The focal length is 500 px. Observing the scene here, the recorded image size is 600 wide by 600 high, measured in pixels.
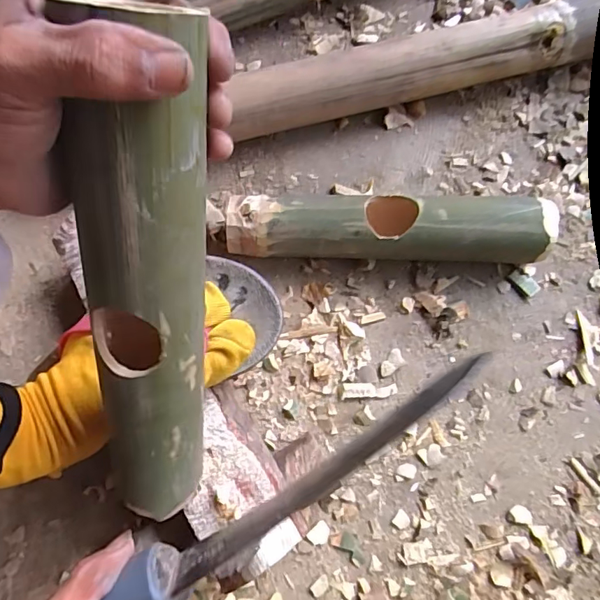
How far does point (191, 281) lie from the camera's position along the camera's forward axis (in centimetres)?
23.5

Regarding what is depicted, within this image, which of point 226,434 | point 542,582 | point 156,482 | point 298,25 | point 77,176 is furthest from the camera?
point 298,25

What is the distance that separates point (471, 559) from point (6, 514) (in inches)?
15.04

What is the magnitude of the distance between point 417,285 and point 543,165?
169mm

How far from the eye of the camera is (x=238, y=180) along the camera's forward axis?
48.6cm

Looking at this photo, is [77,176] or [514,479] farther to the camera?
[514,479]

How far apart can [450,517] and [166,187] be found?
0.36m

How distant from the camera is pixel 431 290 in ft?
1.48

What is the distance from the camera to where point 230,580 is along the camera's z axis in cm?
32.0

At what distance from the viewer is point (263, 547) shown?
318 mm

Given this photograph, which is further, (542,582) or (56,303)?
(56,303)

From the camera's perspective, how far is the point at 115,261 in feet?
0.71

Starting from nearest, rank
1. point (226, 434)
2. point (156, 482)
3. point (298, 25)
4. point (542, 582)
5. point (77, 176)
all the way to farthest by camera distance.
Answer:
point (77, 176)
point (156, 482)
point (226, 434)
point (542, 582)
point (298, 25)

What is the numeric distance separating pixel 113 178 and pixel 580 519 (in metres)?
0.44

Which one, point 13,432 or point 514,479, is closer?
point 13,432

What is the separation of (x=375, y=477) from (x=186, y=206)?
30.5 cm

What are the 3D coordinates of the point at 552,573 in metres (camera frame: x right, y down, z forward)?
(0.203, 0.219, 0.404)

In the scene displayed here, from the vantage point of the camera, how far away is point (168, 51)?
16.5cm

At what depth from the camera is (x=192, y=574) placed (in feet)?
0.91

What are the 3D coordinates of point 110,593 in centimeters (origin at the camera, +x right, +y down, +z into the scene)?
(-10.3, 16.0, 27.5)

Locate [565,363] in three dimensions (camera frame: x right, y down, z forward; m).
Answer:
(0.231, 0.056, 0.439)

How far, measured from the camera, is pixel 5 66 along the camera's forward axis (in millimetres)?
160

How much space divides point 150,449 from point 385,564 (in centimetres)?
24.2
